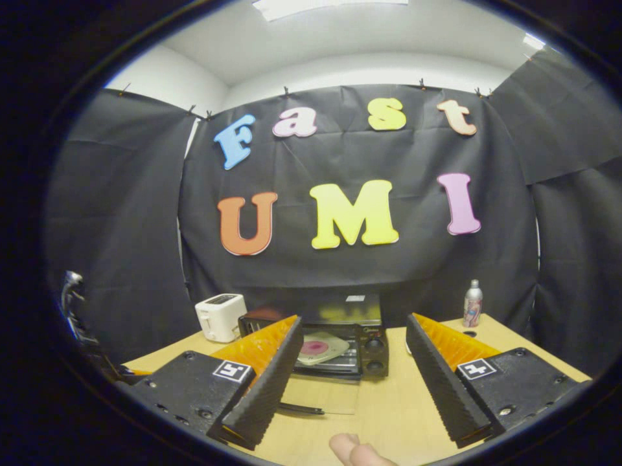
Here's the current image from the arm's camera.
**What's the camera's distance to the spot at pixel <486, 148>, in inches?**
The depth is 25.7 in.

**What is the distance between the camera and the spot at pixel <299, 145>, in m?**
Looks like 0.925 m.

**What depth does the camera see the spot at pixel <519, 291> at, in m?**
Looks like 0.546 m.

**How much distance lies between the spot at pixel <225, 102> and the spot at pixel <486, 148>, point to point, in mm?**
That's roughly 1919 mm.

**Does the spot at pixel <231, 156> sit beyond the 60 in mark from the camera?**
nope

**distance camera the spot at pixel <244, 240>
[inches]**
Around 36.3 in.

